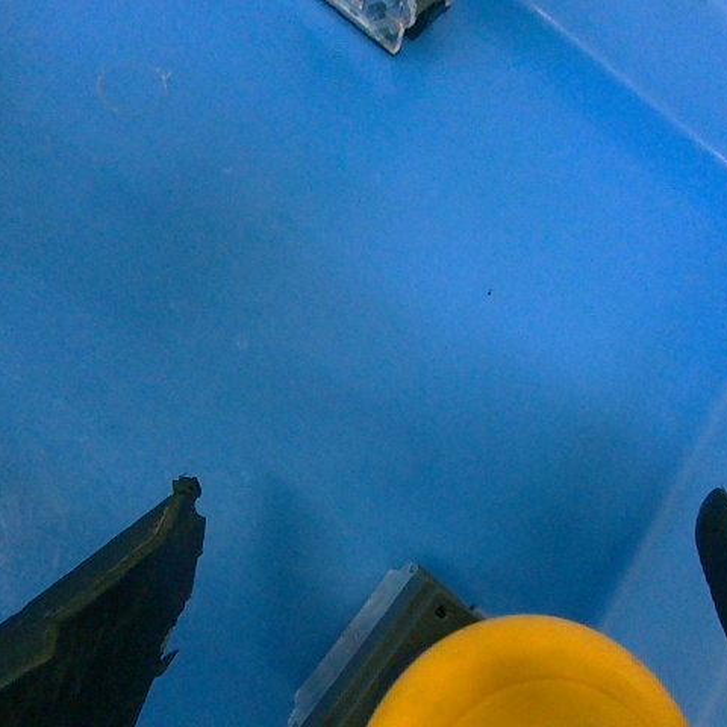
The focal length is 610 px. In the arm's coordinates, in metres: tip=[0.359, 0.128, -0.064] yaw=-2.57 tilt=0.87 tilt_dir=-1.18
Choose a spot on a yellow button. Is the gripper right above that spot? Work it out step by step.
Yellow button: pixel (529, 673)
Where the gripper would land: (405, 534)
Gap right in the image ≈ 0.001 m
Gap up in the image ≈ -0.020 m
Image right, in the arm's axes = (cos(yaw), sin(yaw)) = (cos(-2.57), sin(-2.57)) = (-0.841, -0.541)
Image up, in the arm's axes = (-sin(yaw), cos(yaw)) = (0.541, -0.841)
Move = gap right × image right + gap up × image up = 0.001 × (-0.841, -0.541) + (-0.020) × (0.541, -0.841) = (-0.012, 0.016) m
New position = tip + move = (0.359, 0.128) + (-0.012, 0.016) = (0.347, 0.144) m
Length of the move = √((-0.012)² + 0.016²) = 0.02000 m
Lined up (within 0.02 m)? 0.02000 ≥ 0.02, so no
